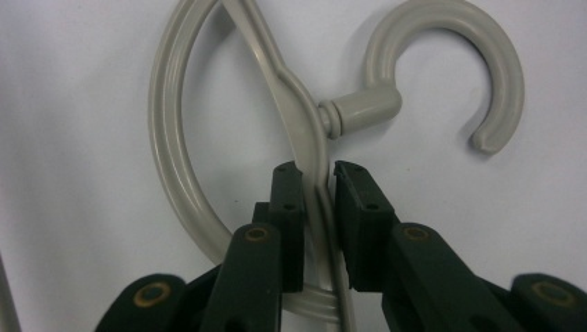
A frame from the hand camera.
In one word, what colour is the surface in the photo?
White
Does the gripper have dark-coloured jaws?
Yes, the gripper's jaws are dark.
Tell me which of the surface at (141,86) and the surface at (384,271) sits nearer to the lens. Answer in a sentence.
The surface at (384,271) is nearer the lens.
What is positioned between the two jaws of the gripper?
Part of a grey plastic hanger is between the two jaws.
